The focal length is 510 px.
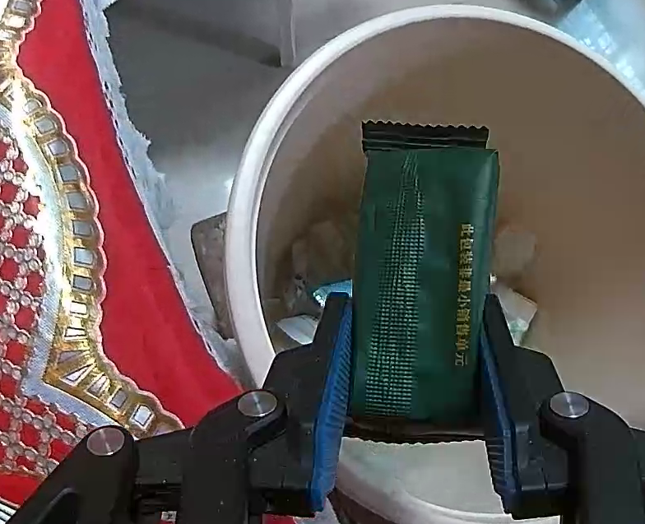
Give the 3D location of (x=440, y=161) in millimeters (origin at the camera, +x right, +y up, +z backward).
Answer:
(26, 22, -110)

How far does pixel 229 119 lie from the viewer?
956 millimetres

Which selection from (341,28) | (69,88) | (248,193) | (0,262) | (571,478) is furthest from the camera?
(341,28)

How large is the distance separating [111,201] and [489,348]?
125mm

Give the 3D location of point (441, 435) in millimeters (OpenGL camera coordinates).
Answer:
(24, -37, -101)

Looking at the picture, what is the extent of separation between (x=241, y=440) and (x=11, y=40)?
16.2cm

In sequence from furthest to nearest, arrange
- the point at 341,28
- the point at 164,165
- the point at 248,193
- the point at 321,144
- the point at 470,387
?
the point at 341,28 → the point at 164,165 → the point at 321,144 → the point at 248,193 → the point at 470,387

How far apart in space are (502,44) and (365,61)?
8.2 cm

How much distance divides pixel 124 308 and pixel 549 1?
143.2 centimetres

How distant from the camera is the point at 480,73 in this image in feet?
0.89

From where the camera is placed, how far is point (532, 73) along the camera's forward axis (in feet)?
0.87

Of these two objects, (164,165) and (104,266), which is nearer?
(104,266)

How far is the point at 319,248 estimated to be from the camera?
0.41 m

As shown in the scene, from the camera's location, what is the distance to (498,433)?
77 millimetres

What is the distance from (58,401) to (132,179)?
88mm

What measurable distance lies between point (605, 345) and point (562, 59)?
19.6cm

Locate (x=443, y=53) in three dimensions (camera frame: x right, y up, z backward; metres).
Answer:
(0.064, 0.113, -0.254)

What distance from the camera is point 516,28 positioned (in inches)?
9.33

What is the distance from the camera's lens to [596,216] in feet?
1.04

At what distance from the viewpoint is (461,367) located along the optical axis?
0.331ft

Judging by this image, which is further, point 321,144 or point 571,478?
point 321,144

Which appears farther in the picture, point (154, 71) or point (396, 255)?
point (154, 71)

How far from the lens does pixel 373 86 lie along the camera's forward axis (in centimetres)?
26.1
